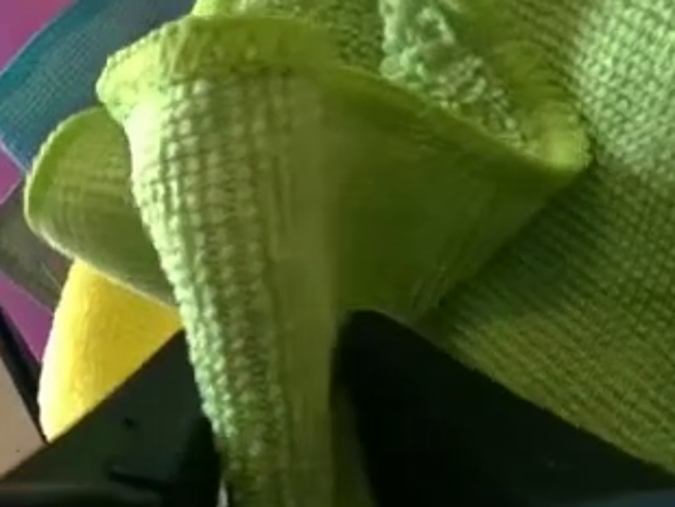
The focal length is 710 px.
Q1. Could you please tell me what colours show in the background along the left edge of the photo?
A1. Pinkish purple, with beige at the bottom

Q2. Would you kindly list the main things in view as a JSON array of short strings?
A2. ["green textured cloth", "yellow soft-looking item", "blue woven-looking item", "black gripper fingers"]

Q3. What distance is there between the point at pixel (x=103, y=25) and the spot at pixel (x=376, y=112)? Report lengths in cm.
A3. Approx. 10 cm

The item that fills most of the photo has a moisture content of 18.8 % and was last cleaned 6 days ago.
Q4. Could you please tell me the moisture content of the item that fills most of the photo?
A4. 18.8 %

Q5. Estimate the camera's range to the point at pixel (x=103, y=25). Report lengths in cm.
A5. Approx. 17 cm

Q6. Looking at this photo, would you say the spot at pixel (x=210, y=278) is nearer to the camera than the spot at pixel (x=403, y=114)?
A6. Yes

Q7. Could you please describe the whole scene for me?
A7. This is a close-up of a bright green, textured cloth, bunched and folded between two dark gripper fingers at the bottom. A yellow, soft-looking item and a blue, woven-looking item are partly visible on the left. Pinkish purple areas show behind them.

